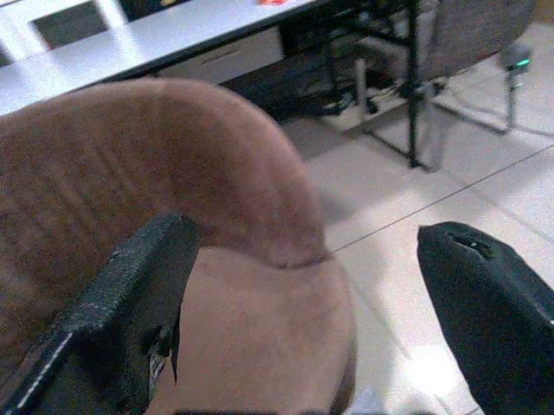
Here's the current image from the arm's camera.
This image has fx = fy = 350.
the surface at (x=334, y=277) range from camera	703 millimetres
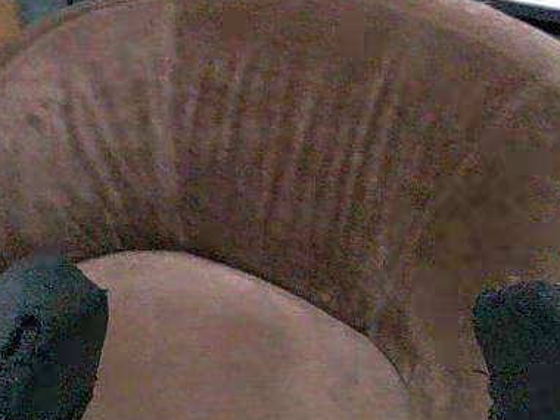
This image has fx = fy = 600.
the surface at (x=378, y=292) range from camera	693 millimetres
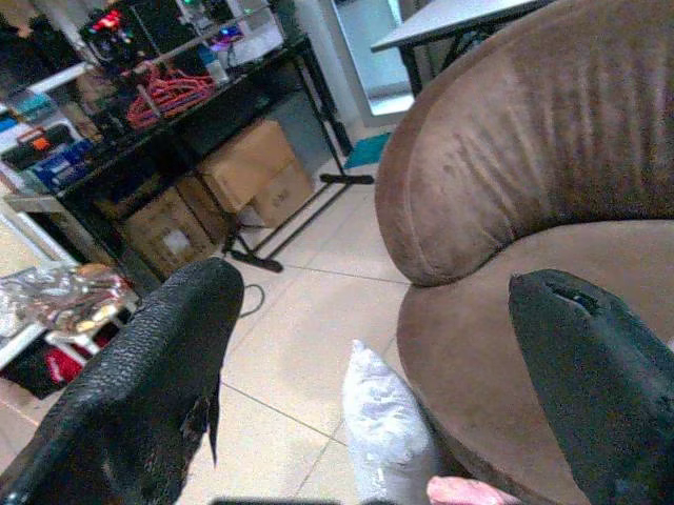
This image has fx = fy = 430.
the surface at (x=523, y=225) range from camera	841 millimetres
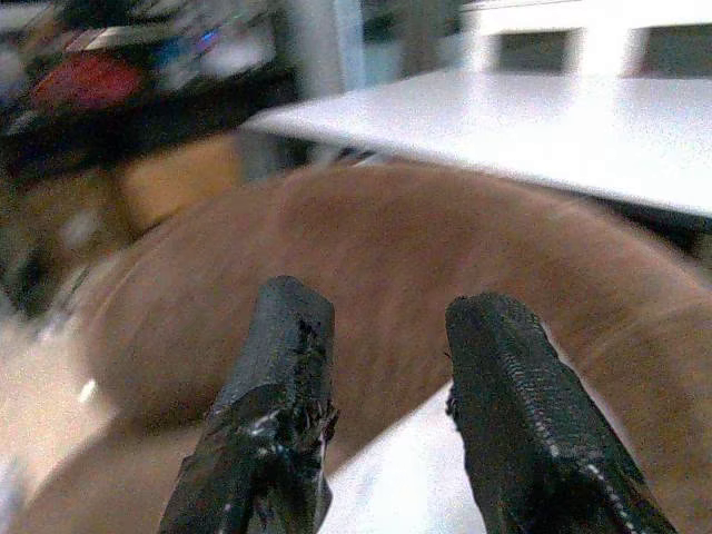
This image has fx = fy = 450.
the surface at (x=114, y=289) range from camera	634 millimetres
